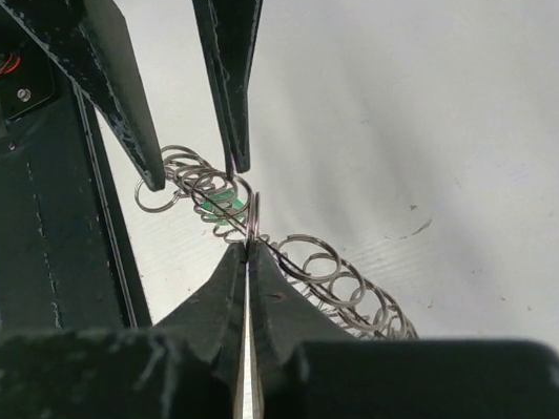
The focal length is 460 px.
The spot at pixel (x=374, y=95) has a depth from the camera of 0.366 m.
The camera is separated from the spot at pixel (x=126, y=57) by 0.150 m.
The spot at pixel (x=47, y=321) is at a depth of 0.406 m.
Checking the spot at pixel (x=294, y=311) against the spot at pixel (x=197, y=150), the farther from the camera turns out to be the spot at pixel (x=197, y=150).
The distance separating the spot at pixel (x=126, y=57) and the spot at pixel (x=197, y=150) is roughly 0.249 m.
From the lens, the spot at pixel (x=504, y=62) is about 0.346 m away.
